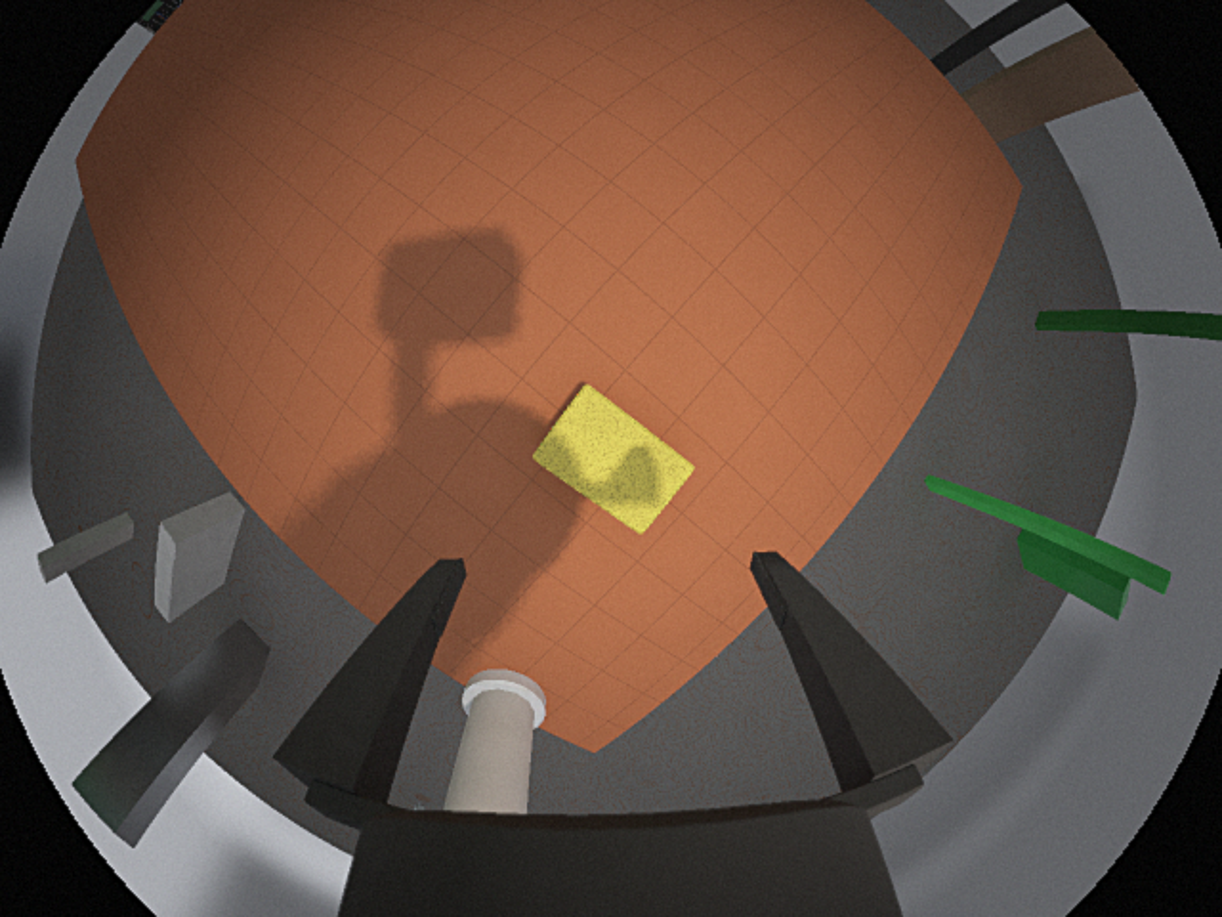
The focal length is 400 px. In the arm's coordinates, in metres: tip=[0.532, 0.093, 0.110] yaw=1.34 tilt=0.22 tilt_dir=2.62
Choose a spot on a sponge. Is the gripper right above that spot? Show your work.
Sponge: at (613, 459)
Where the gripper would land: (590, 454)
Gap right in the picture ≈ 0.017 m
Gap up in the picture ≈ -0.004 m
Picture right, in the arm's axes = (cos(yaw), sin(yaw)) = (cos(1.34), sin(1.34)) = (0.229, 0.973)
Picture up, in the arm's axes = (-sin(yaw), cos(yaw)) = (-0.973, 0.229)
Move = gap right * picture right + gap up * picture up = 0.017 * (0.229, 0.973) + (-0.004) * (-0.973, 0.229) = (0.008, 0.016) m
Target = tip + move = (0.532, 0.093) + (0.008, 0.016) = (0.540, 0.109) m
Distance to move = sqrt(0.008^2 + 0.016^2) = 0.018 m
Lined up (within 0.02 m)? 0.018 < 0.02, so yes
